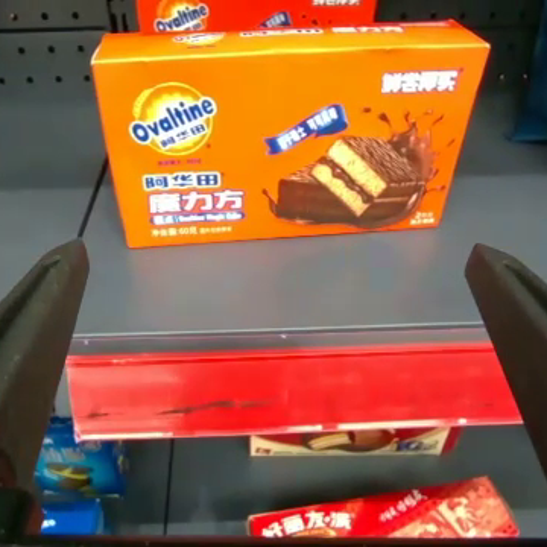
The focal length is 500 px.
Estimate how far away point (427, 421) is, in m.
0.23
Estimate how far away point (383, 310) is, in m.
0.23
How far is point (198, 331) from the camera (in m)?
0.23
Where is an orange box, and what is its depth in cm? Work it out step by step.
Location: (283, 129)
Edges: (106, 141), (465, 128)
Size in the image = √((465 − 106)² + (141 − 128)²) = 359 px
Real size ≈ 17.4 cm
Distance = focal length × real size ÷ size in the image = 500 × 17.4 ÷ 359 = 24.2 cm
